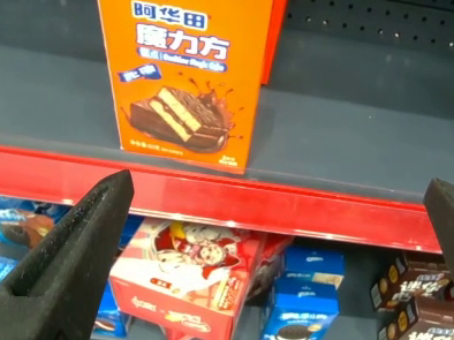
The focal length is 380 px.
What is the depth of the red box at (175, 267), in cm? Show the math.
True span ≈ 15.6 cm
Endpoints: (124, 250), (247, 291)
Apparent span = √((247 - 124)² + (291 - 250)²) = 130 px
Distance = focal length · true span / apparent span = 380 · 15.6 / 130 = 45.6 cm
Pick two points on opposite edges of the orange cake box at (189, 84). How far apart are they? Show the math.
True span ≈ 10.0 cm
Endpoints: (112, 84), (259, 84)
Apparent span = 259 - 112 = 147 px
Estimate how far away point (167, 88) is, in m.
0.250
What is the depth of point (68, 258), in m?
0.087
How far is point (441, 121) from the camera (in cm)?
38.9
